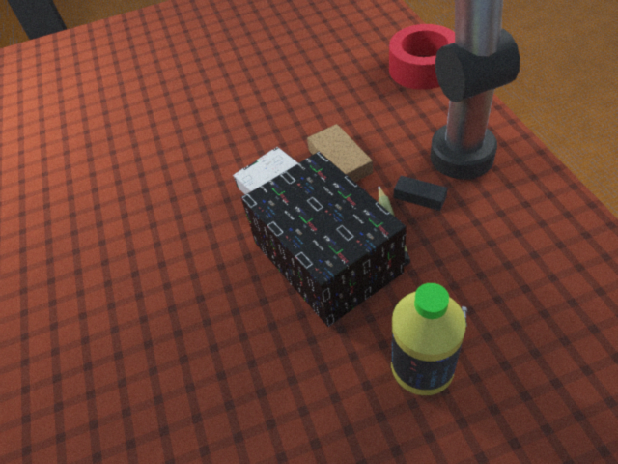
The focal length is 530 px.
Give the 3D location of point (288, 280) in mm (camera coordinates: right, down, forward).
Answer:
(-26, 62, 674)

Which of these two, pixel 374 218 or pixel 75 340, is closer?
pixel 374 218

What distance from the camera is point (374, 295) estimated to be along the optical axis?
651 mm

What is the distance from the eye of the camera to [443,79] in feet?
2.17

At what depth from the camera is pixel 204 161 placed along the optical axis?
83.0 centimetres

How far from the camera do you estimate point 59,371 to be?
0.63 m

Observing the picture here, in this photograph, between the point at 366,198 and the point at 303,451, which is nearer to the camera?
the point at 303,451

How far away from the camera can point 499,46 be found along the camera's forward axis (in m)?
0.62

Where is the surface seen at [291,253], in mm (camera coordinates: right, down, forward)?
(-20, 24, 590)

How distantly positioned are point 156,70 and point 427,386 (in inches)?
30.01

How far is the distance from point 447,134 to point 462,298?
0.764 feet

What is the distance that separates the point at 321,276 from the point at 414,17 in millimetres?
664

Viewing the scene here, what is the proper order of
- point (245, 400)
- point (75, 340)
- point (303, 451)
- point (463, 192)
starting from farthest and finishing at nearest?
point (463, 192), point (75, 340), point (245, 400), point (303, 451)

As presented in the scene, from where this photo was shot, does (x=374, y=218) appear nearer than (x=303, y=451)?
No

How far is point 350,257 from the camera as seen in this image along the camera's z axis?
1.883ft

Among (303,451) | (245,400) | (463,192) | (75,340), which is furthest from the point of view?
(463,192)

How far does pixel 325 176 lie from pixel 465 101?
199mm

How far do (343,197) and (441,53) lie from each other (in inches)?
8.38

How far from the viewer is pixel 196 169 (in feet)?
2.70

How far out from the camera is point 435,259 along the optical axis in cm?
67.3

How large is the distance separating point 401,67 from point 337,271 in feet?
1.47

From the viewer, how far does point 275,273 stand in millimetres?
687

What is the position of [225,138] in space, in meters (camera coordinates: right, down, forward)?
(-0.134, -0.150, 0.858)
